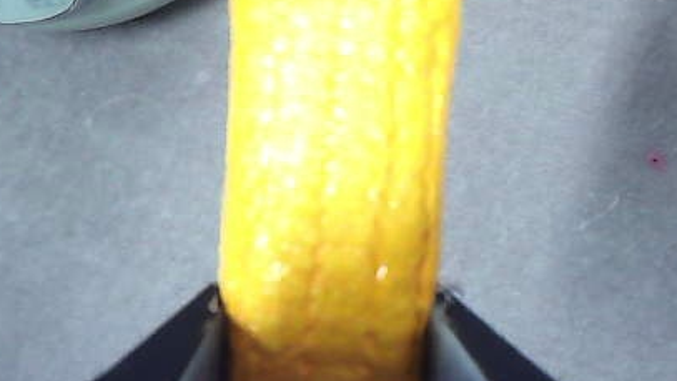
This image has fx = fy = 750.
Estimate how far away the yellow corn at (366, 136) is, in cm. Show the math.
Physical size ≈ 3.3 cm
Endpoints: (226, 131), (445, 139)
Size in pixels = √((445 - 226)² + (139 - 131)²) = 219 px
Depth = focal length · physical size / size in pixels = 750 · 3.3 / 219 = 11.3 cm
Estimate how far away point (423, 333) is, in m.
0.117
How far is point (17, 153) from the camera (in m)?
0.399
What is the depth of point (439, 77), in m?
0.110
